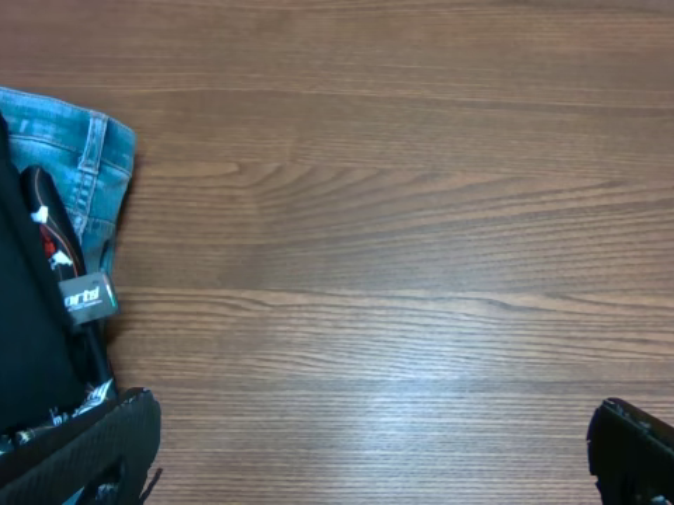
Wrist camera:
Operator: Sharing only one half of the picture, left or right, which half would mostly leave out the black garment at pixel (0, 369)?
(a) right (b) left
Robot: a
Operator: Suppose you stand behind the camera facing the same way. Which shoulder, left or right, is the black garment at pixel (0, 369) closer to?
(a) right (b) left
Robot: b
